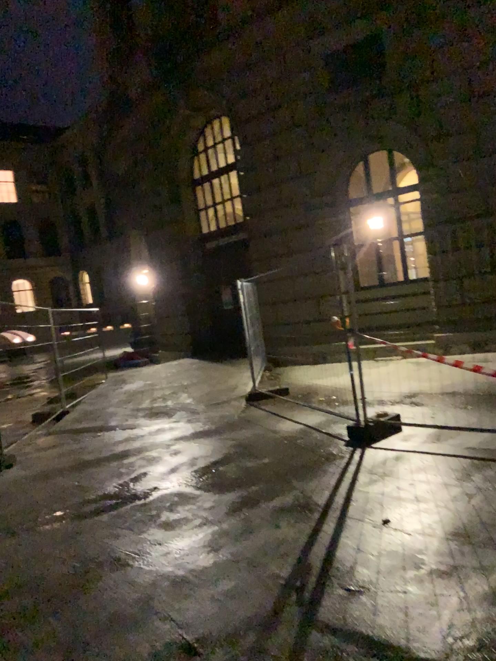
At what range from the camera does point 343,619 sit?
2494mm

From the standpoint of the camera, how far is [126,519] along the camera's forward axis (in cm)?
408

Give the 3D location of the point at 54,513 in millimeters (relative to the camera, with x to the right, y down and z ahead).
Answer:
(-1542, 1527, 4414)

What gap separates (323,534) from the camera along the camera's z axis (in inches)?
134

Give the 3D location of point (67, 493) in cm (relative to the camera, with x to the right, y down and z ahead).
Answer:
(-161, 152, 493)

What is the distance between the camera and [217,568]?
312cm

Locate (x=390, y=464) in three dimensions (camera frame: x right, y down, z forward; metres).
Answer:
(1.19, 1.17, 4.57)

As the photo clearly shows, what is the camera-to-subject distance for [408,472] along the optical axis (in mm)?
4340

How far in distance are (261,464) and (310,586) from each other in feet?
7.14

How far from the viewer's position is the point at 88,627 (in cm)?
269

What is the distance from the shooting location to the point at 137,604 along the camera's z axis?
9.34 feet

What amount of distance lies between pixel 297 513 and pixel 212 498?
78cm

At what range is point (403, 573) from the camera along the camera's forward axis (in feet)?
9.31

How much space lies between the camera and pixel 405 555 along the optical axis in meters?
3.03
